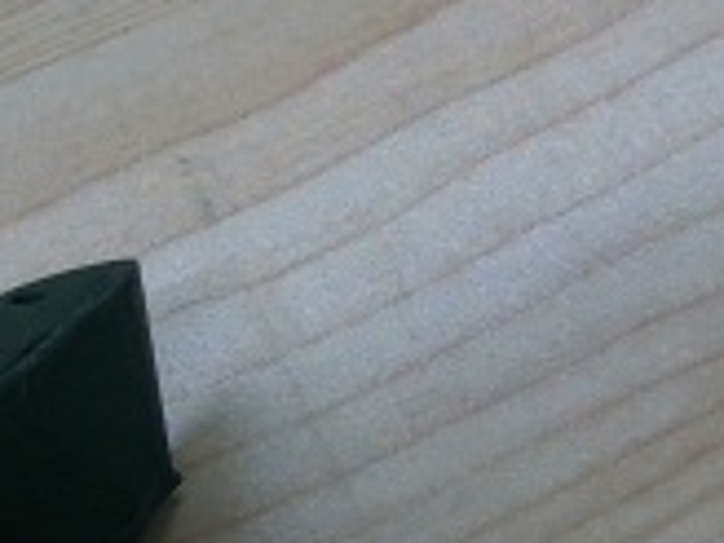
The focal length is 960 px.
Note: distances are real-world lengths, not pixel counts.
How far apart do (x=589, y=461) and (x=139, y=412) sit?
4.3 cm

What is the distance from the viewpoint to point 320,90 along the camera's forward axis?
0.119m

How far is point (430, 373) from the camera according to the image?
0.332ft

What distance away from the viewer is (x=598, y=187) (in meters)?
0.109

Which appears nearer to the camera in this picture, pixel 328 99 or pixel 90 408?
pixel 90 408

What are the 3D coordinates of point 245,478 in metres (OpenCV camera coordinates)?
(-0.011, 0.021, 0.099)

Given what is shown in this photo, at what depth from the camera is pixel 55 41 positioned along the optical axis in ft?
0.418

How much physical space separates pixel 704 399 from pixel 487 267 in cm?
2.8

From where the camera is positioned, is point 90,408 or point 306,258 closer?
point 90,408

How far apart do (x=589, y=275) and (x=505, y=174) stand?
16mm

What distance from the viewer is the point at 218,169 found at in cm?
11.6

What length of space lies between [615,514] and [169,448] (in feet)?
0.150

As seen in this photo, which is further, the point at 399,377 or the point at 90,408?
the point at 399,377

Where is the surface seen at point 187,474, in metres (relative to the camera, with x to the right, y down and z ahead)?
(-0.017, 0.021, 0.100)

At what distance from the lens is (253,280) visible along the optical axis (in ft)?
0.358

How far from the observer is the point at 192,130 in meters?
0.119

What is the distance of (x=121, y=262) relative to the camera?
0.298 ft

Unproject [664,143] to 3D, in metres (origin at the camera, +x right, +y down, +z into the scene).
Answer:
(0.036, -0.015, 0.110)

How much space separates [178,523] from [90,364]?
24mm

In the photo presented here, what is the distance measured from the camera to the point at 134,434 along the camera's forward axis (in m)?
0.086

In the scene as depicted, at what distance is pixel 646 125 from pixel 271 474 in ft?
0.193
